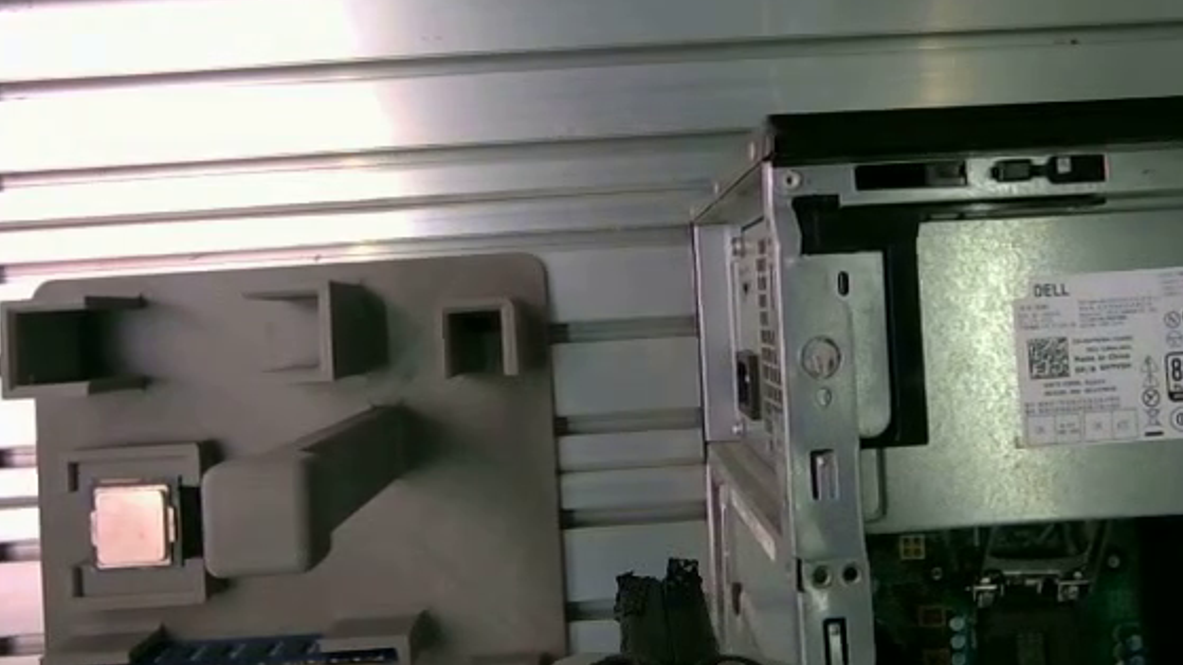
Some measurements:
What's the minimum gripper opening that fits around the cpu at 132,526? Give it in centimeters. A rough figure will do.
around 3 centimeters
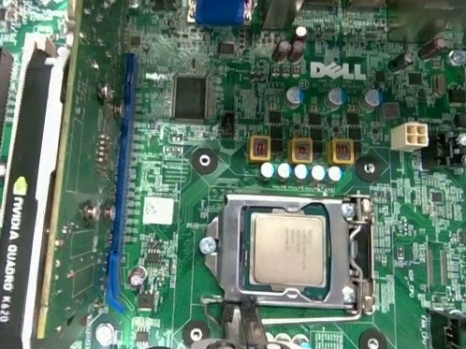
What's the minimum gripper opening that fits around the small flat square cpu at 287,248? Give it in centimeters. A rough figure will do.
around 3 centimeters
